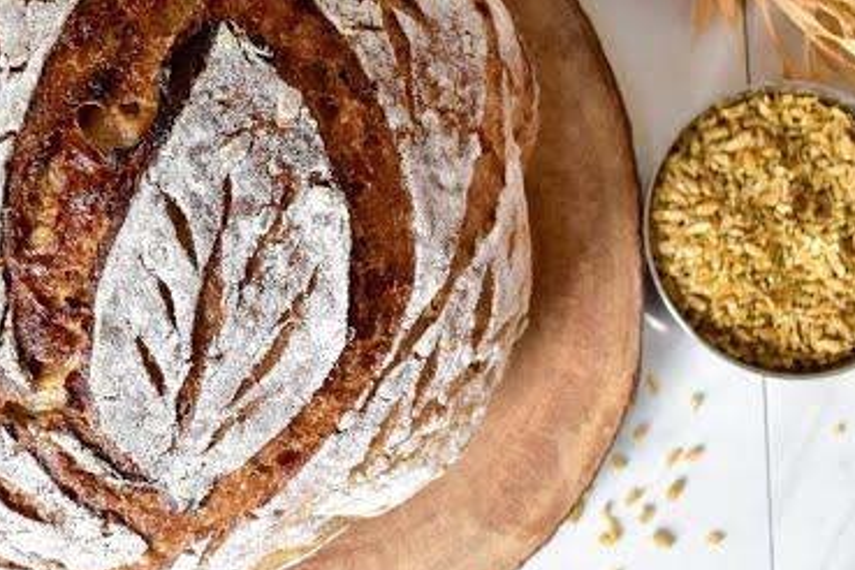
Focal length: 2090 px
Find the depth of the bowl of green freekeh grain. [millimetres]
637 mm
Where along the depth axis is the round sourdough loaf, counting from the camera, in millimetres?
547 mm
